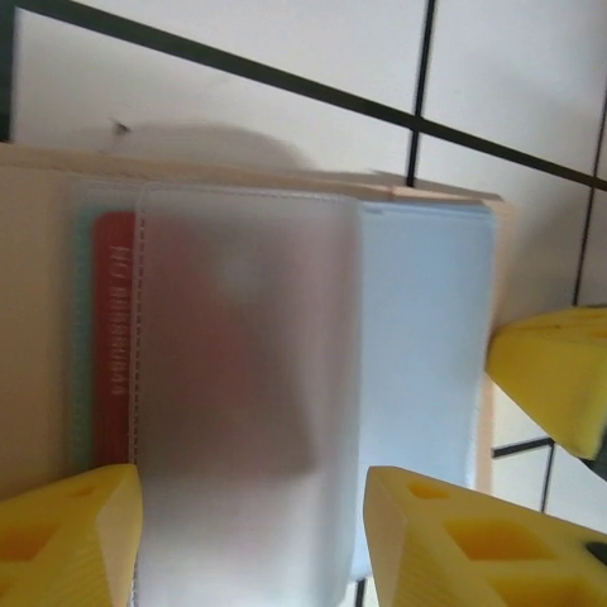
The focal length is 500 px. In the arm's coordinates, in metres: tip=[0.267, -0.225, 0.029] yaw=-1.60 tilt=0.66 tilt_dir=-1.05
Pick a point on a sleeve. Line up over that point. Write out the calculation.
Sleeve: at (248, 380)
Going straight down, the gripper lands at: (232, 473)
Offset right in the picture: about 0.003 m
Offset up in the picture: about 0.019 m
Picture right, in the arm's axes = (cos(yaw), sin(yaw)) = (cos(-1.60), sin(-1.60)) = (-0.029, -1.000)
Picture up, in the arm's axes = (-sin(yaw), cos(yaw)) = (1.000, -0.029)
Move = offset right * picture right + offset up * picture up = 0.003 * (-0.029, -1.000) + 0.019 * (1.000, -0.029) = (0.019, -0.004) m
Goal = tip + move = (0.267, -0.225) + (0.019, -0.004) = (0.286, -0.229) m
Distance to move = sqrt(0.019^2 + (-0.004)^2) = 0.019 m
Lined up before the move (within 0.02 m)? 0.019 < 0.02, so yes
